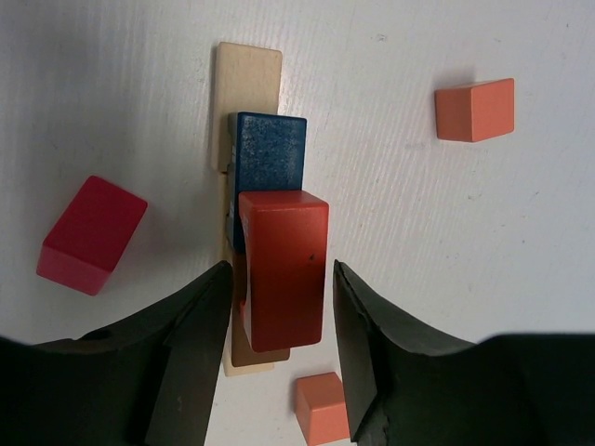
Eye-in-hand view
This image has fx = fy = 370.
Nudge the blue block @ (x=270, y=141) a little rightward in the picture: are the red block @ (x=84, y=246) and the blue block @ (x=270, y=141) then further apart or closer together?
Answer: further apart
For a viewer looking at a mirror reflection of this photo, which item sits on the left-hand side, the red block @ (x=84, y=246) or the orange block @ (x=474, y=111)?
Answer: the orange block
Scanning the photo from the right edge inward, does the orange block @ (x=474, y=111) show up later than the blue block @ (x=270, y=141)?
Answer: no
